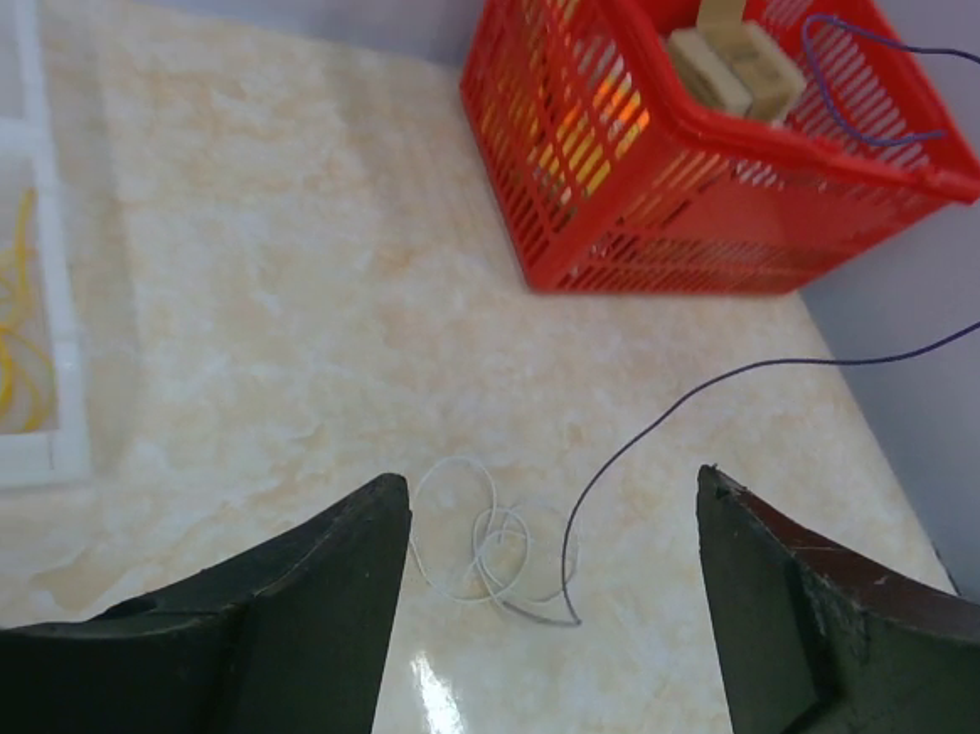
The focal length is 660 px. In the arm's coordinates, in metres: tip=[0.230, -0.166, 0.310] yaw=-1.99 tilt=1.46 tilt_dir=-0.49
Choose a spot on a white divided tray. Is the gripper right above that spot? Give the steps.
White divided tray: at (49, 453)
Where the gripper would land: (294, 683)
Offset right in the image ~ -0.145 m
Offset up in the image ~ 0.087 m
Image right, in the arm's axes = (cos(yaw), sin(yaw)) = (cos(-1.99), sin(-1.99)) = (-0.407, -0.913)
Image up, in the arm's axes = (-sin(yaw), cos(yaw)) = (0.913, -0.407)
Move = offset right * image right + offset up * image up = -0.145 * (-0.407, -0.913) + 0.087 * (0.913, -0.407) = (0.138, 0.097) m
Goal = tip + move = (0.230, -0.166) + (0.138, 0.097) = (0.368, -0.069) m
Length of the move = sqrt(0.138**2 + 0.097**2) = 0.169 m
Lined up (within 0.02 m)? 0.169 >= 0.02, so no
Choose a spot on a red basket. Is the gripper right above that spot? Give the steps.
Red basket: at (635, 191)
Where the gripper would land: (294, 683)
Offset right in the image ~ 0.138 m
Offset up in the image ~ 0.313 m
Image right, in the arm's axes = (cos(yaw), sin(yaw)) = (cos(-1.99), sin(-1.99)) = (-0.407, -0.913)
Image up, in the arm's axes = (-sin(yaw), cos(yaw)) = (0.913, -0.407)
Move = offset right * image right + offset up * image up = 0.138 * (-0.407, -0.913) + 0.313 * (0.913, -0.407) = (0.230, -0.253) m
Goal = tip + move = (0.230, -0.166) + (0.230, -0.253) = (0.460, -0.419) m
Length of the move = sqrt(0.230**2 + (-0.253)**2) = 0.342 m
Lined up (within 0.02 m)? 0.342 >= 0.02, so no
